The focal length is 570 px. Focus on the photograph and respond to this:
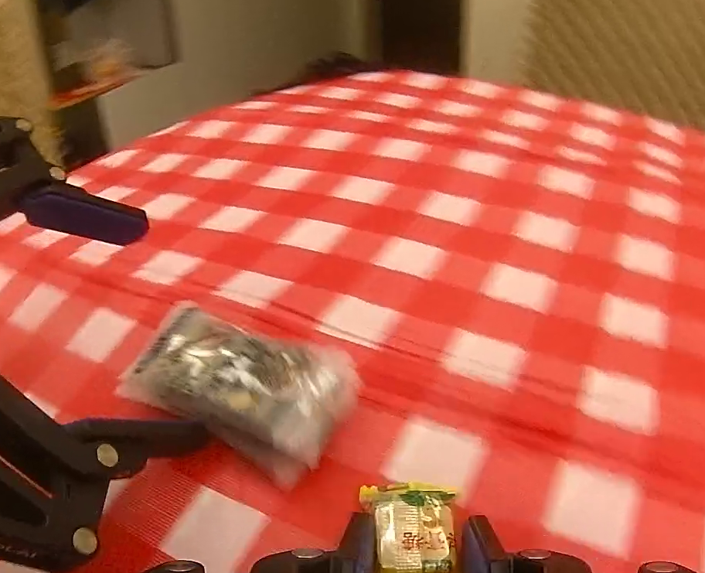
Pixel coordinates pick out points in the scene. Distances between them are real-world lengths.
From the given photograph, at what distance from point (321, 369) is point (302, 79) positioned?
2768 millimetres

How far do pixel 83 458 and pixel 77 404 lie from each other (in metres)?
0.08

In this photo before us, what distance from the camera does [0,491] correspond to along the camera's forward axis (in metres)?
0.11

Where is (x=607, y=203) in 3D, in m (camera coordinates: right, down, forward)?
(0.142, -0.051, 0.303)

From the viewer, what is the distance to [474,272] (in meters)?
0.25

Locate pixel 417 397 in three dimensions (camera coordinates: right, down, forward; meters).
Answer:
(0.022, 0.038, 0.196)

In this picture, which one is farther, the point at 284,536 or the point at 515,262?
the point at 515,262

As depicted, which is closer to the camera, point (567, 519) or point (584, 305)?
point (567, 519)

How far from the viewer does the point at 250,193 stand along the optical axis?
1.084 feet

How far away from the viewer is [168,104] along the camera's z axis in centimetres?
211.8

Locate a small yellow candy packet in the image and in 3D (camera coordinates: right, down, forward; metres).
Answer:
(415, 539), at (0.014, 0.060, 0.127)

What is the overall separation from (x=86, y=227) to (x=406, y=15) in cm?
307.3

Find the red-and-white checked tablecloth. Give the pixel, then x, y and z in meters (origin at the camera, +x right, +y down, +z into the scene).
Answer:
[574, 258], at (0.104, -0.015, 0.260)

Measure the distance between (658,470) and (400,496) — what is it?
87mm

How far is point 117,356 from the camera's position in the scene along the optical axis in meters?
0.23

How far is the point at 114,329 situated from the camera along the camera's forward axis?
0.24 metres

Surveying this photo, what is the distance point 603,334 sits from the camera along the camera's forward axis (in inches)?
8.52

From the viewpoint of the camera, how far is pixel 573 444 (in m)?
0.17

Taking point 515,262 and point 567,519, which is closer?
point 567,519
